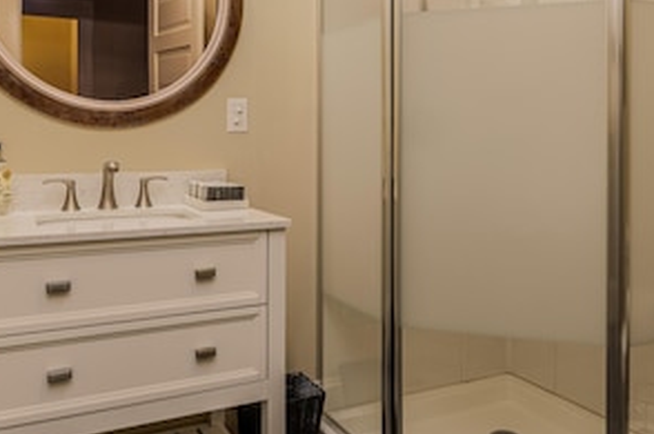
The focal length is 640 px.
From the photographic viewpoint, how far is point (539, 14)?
1.70 m

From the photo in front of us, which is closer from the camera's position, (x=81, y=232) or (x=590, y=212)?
(x=81, y=232)

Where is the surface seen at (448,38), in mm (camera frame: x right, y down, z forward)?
(349, -516, 1803)

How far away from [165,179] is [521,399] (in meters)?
1.48

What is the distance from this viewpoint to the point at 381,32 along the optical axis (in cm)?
188

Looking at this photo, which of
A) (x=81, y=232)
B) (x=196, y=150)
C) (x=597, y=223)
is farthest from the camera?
(x=196, y=150)

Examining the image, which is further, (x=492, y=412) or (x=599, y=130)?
(x=492, y=412)

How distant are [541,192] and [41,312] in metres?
1.28

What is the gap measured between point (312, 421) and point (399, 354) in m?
0.35

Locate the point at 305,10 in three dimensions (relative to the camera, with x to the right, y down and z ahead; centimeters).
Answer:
(-7, -71, 213)

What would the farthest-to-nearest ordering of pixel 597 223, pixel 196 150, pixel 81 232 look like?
pixel 196 150 > pixel 597 223 > pixel 81 232

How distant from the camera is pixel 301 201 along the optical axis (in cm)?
221

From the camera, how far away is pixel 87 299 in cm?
145

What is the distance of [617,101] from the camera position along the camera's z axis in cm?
161

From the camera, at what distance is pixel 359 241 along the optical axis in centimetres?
208

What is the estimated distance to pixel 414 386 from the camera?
2083 mm

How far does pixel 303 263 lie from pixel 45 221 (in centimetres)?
87

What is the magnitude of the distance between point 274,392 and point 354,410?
58cm

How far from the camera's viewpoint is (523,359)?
2.41 metres

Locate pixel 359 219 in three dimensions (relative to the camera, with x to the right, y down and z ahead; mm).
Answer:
(104, -2, 2073)

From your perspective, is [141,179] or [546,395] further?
[546,395]

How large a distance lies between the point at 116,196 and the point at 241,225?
0.53 meters

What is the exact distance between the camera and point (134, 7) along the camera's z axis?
6.12 ft
